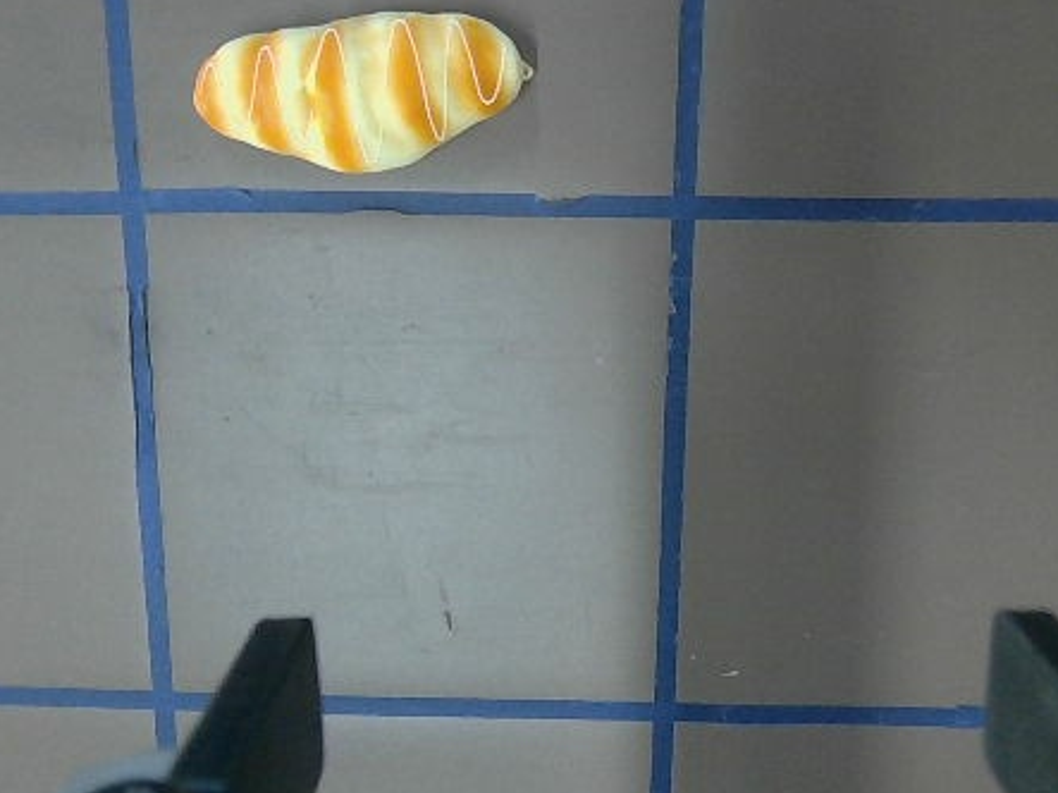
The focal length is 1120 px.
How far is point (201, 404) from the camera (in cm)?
50.6
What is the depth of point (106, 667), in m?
0.536
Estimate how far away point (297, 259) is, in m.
0.490
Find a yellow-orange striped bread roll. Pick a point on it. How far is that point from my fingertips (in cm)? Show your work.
Where the fingertips would meet: at (654, 639), depth: about 15.9 cm
Yellow-orange striped bread roll: at (354, 96), depth: about 43.8 cm
Ahead = object depth - fingertip depth = 43.8 - 15.9 = 27.9 cm
Right of the fingertips: about -9.8 cm
Down from the fingertips: about -14.5 cm
Distance = sqrt(ahead^2 + right^2 + down^2) = sqrt(27.9^2 + (-9.8)^2 + (-14.5)^2) = 32.9 cm
